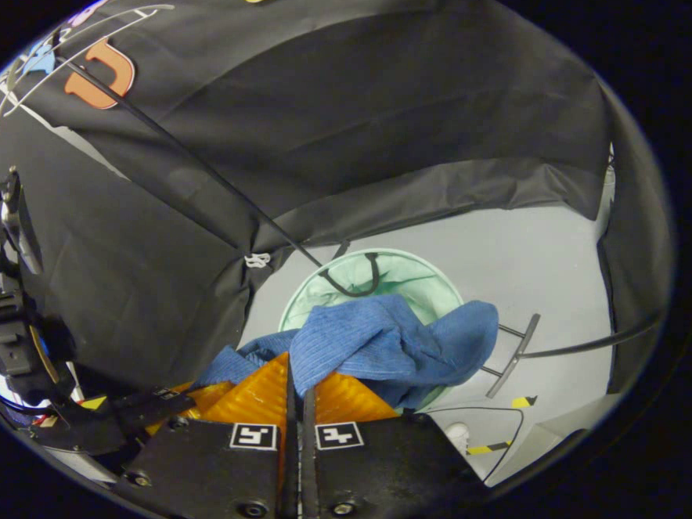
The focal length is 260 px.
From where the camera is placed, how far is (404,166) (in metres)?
0.736

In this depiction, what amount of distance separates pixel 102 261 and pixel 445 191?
1.285 metres

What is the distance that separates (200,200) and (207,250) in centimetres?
26.2

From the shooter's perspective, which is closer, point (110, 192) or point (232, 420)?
point (232, 420)

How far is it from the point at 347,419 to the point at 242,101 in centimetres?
66.9

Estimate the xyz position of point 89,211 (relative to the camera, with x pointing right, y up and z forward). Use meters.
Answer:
(-0.874, 0.195, 0.512)

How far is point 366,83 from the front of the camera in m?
0.453

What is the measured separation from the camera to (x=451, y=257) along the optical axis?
719 mm

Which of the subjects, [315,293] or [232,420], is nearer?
[232,420]

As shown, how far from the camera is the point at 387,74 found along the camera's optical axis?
1.407 feet

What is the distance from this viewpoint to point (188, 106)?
425 millimetres

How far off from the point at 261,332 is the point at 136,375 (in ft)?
2.150

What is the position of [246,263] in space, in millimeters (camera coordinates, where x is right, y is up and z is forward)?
(-469, -22, 1119)

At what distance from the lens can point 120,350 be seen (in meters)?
0.682

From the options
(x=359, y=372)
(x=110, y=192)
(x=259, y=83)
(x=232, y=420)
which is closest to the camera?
(x=232, y=420)

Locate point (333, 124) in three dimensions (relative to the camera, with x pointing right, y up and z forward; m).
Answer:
(-0.017, 0.395, 0.565)

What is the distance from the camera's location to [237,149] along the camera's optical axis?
0.606 metres

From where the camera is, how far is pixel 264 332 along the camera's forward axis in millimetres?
1003

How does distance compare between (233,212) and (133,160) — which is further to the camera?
(233,212)

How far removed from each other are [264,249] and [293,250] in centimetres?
13.6

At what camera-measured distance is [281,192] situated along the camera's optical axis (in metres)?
0.820

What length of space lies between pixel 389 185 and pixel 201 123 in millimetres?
609

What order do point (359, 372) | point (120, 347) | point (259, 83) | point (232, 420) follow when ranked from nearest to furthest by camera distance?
point (232, 420), point (359, 372), point (259, 83), point (120, 347)
